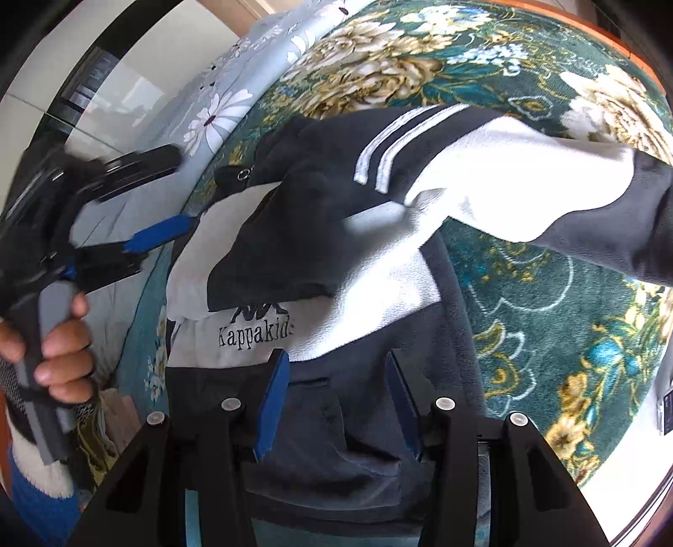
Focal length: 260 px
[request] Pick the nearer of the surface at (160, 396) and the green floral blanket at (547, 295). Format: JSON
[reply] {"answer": "green floral blanket at (547, 295)"}
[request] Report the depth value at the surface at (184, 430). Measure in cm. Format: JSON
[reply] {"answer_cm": 6.5}
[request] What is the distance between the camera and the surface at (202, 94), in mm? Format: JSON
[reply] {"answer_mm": 520}
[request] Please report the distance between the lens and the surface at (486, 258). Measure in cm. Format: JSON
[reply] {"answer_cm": 17.4}
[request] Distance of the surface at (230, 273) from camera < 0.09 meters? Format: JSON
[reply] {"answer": false}
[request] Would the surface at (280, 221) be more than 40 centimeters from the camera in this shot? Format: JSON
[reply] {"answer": false}
